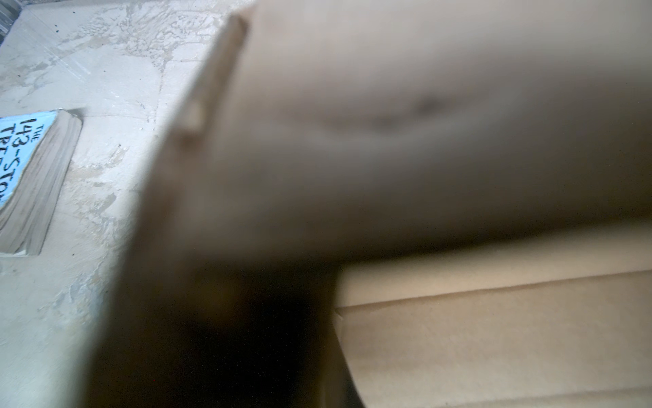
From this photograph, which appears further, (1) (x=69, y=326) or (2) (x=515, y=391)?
(1) (x=69, y=326)

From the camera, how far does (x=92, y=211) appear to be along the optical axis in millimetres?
203

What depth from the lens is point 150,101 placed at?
0.778 feet

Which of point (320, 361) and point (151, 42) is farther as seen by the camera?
point (151, 42)

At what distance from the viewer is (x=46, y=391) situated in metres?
0.161

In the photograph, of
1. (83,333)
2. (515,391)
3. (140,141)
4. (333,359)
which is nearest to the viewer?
(333,359)

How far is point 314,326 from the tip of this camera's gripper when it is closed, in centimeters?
6.7

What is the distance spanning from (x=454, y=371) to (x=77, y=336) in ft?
0.857

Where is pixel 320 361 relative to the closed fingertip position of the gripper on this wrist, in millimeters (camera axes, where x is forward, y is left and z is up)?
(50, -5, -47)

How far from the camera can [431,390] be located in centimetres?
13.3

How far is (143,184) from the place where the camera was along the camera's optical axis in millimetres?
207

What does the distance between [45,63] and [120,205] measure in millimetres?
240

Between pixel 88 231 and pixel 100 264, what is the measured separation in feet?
0.107

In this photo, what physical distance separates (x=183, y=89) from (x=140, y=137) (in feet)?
0.204

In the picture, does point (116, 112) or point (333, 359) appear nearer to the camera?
point (333, 359)

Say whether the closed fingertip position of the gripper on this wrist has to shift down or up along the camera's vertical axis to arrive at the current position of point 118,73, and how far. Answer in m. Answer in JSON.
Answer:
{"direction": "up", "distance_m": 0.181}

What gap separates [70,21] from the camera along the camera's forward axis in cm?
30.2

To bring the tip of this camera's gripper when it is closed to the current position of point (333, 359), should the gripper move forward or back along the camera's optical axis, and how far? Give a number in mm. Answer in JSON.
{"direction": "back", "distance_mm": 26}

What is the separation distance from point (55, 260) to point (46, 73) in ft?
0.756

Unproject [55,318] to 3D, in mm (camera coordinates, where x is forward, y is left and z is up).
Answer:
(177, 200, -89)

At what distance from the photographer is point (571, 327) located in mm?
129

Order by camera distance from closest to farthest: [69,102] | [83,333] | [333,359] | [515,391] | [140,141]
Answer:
[333,359] → [515,391] → [83,333] → [140,141] → [69,102]

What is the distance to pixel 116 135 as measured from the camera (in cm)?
22.8

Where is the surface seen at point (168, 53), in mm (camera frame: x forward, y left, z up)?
(257, 163, 151)

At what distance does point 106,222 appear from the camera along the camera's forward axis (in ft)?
0.651

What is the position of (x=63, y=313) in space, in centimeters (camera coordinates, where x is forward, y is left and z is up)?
(17.7, 19.4, -8.6)

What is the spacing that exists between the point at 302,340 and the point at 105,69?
1.149 ft
